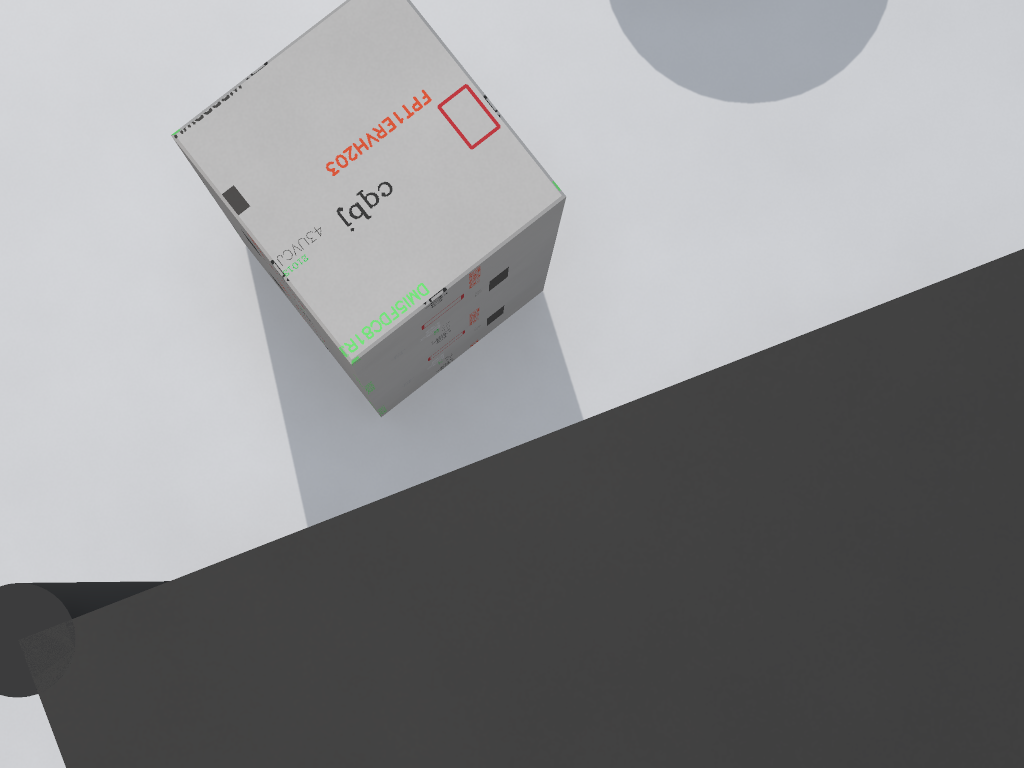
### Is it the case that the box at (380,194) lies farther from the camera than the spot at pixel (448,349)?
No

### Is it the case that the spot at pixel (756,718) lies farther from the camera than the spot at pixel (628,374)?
No

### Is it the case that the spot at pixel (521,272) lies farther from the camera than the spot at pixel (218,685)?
Yes

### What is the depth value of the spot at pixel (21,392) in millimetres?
760 mm

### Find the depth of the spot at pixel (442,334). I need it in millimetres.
662 mm

